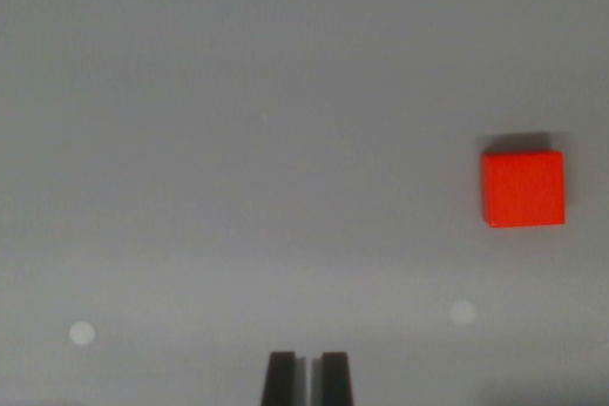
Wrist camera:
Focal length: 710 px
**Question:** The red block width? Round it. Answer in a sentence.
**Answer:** The width across the red block works out to 5 centimeters.

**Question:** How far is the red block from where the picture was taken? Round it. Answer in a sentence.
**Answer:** The distance from the camera to the red block comes out to 43 centimeters.

